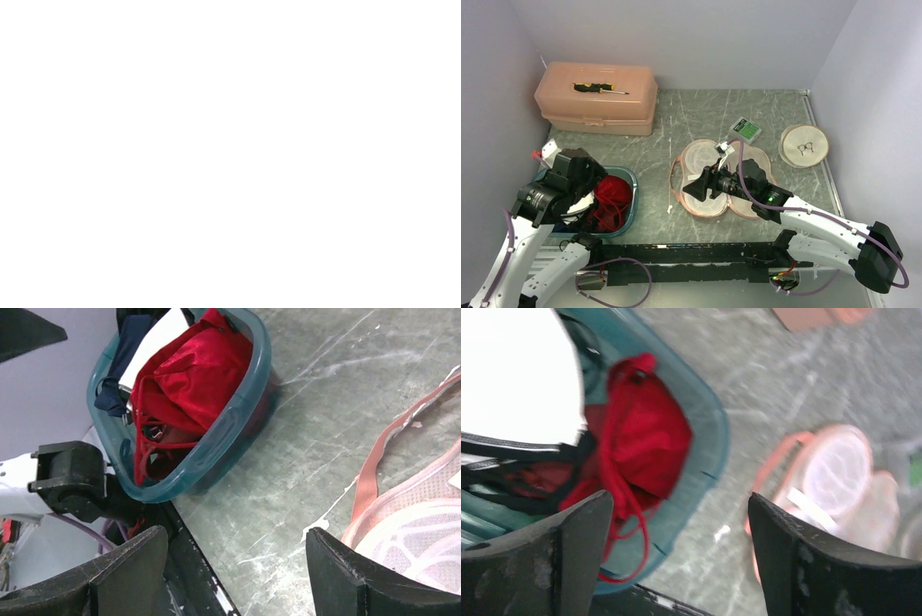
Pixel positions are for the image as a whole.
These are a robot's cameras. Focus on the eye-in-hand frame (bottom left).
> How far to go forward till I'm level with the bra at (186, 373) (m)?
The bra at (186, 373) is 0.258 meters ahead.
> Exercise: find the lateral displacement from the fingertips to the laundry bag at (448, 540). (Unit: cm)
I'd say 15.5 centimeters right.
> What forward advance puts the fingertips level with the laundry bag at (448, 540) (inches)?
Close to 2.0 inches.
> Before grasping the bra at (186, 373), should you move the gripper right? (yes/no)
No
